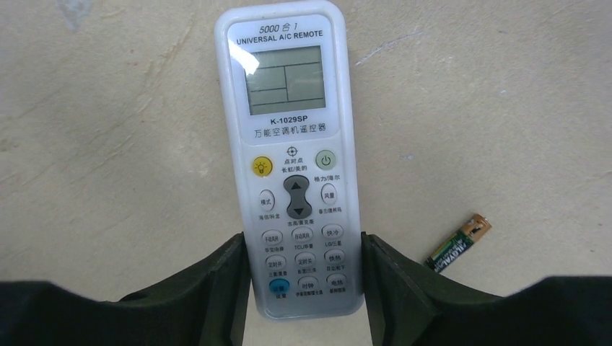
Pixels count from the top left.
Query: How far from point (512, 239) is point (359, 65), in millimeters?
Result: 132mm
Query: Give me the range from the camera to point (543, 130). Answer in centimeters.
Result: 16.6cm
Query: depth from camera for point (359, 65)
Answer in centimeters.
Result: 16.0cm
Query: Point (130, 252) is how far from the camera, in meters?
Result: 0.187m
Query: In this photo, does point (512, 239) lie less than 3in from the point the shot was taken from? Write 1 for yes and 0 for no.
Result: 0
